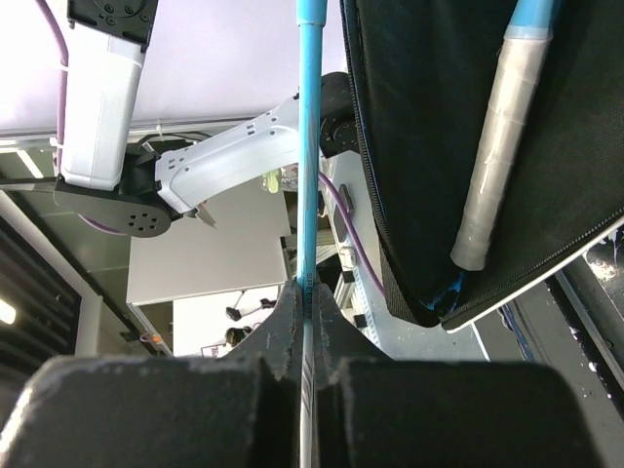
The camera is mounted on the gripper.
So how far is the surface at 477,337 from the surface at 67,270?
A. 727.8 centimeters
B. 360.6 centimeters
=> B. 360.6 centimeters
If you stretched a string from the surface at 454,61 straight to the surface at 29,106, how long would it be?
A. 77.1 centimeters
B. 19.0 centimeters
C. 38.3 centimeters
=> A. 77.1 centimeters
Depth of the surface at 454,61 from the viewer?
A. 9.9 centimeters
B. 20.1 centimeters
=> B. 20.1 centimeters
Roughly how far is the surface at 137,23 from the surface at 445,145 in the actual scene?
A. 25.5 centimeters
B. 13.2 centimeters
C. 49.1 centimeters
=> A. 25.5 centimeters
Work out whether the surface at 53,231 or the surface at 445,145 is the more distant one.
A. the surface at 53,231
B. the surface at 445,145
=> A. the surface at 53,231
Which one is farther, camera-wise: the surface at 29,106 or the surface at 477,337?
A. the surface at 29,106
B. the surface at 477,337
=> A. the surface at 29,106
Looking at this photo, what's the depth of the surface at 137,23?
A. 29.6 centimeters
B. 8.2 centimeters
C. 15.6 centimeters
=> A. 29.6 centimeters
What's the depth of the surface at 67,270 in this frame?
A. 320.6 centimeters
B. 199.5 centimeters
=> A. 320.6 centimeters
